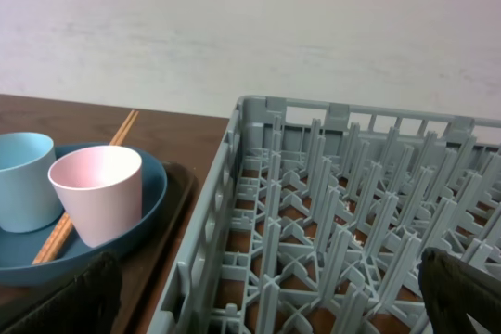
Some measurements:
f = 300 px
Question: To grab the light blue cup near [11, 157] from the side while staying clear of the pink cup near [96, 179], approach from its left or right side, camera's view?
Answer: left

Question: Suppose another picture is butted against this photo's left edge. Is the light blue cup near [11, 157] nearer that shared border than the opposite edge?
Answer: yes

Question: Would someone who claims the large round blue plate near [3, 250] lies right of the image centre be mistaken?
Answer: yes

